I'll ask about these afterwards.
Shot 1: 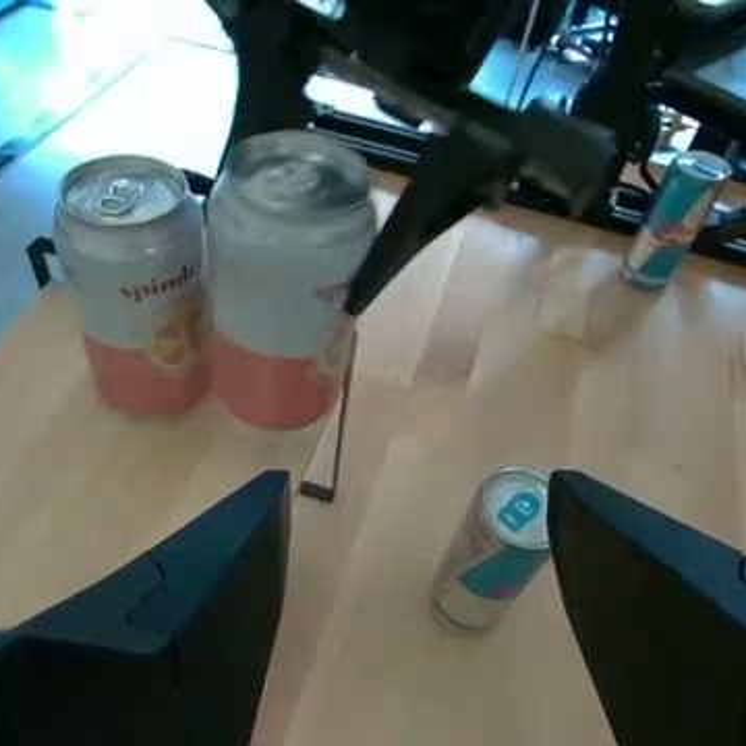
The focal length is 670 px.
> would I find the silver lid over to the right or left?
Left
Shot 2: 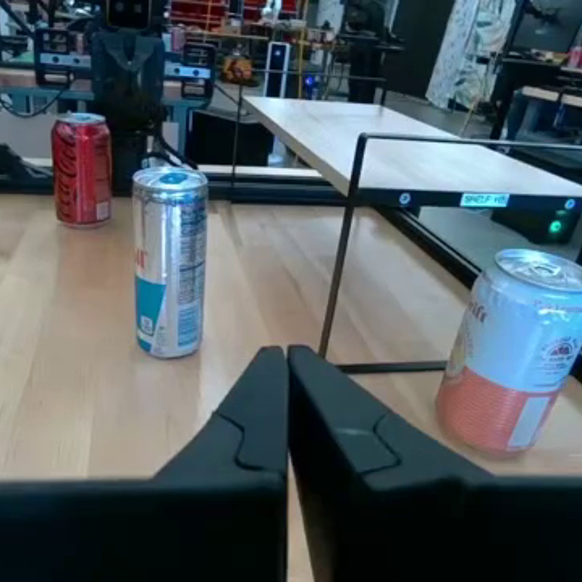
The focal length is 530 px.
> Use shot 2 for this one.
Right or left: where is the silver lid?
Right
